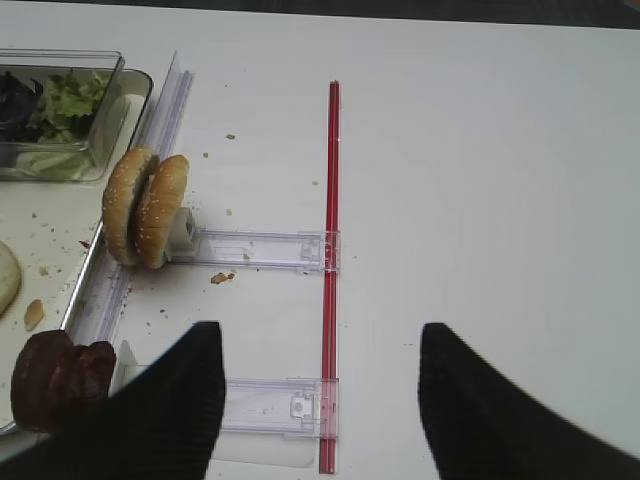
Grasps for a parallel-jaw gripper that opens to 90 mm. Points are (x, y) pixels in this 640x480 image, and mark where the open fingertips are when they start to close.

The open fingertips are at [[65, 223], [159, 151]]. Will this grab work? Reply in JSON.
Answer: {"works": false, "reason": "slips"}

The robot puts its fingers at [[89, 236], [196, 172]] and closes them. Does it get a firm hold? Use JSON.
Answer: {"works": true}

